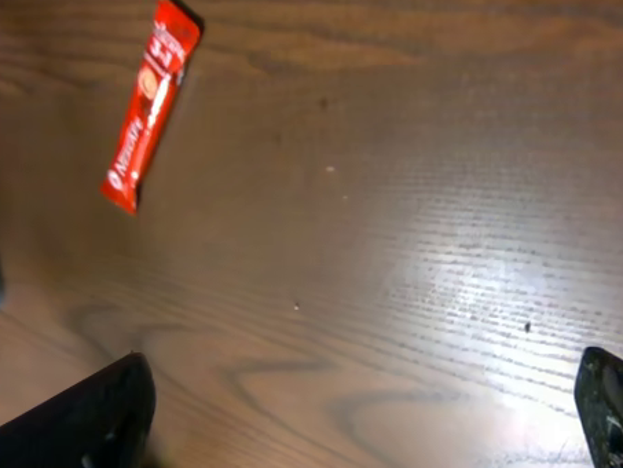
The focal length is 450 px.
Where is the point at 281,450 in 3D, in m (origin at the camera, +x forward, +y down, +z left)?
(0.347, 0.166, 0.022)

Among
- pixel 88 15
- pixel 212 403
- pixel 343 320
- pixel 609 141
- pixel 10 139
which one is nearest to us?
pixel 609 141

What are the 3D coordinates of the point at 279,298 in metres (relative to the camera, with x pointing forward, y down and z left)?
(0.297, 0.042, 0.020)

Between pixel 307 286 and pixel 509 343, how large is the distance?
123mm

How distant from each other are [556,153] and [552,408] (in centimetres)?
13.0

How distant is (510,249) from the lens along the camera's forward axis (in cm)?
20.4

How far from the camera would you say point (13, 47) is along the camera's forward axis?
1.228 feet

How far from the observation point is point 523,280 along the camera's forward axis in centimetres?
20.5

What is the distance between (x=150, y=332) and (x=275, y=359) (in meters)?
0.134

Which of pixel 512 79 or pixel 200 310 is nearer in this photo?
pixel 512 79

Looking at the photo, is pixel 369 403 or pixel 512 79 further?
pixel 369 403

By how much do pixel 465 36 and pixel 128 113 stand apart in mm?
228

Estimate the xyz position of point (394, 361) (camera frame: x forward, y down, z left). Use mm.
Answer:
(262, 75, -49)

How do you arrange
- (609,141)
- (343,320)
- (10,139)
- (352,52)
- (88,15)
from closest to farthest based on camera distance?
(609,141) < (352,52) < (343,320) < (88,15) < (10,139)

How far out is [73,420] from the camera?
0.250 ft

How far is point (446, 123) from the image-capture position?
20.3 cm

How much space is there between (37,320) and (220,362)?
26.7 centimetres

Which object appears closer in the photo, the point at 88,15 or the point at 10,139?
the point at 88,15

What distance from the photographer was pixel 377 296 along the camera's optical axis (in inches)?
10.01

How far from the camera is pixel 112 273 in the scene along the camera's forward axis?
0.396 m

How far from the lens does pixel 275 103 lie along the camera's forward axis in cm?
25.3

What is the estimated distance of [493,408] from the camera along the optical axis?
0.235 metres
